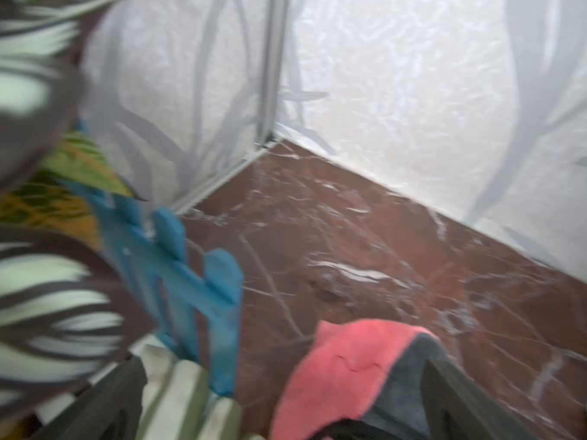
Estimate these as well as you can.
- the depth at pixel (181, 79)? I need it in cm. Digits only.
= 34.9
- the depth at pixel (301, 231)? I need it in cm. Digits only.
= 38.6
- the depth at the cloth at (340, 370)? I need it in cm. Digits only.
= 21.5
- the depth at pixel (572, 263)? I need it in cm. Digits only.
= 43.4
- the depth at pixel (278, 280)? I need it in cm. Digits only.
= 32.8
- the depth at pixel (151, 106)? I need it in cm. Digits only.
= 33.0
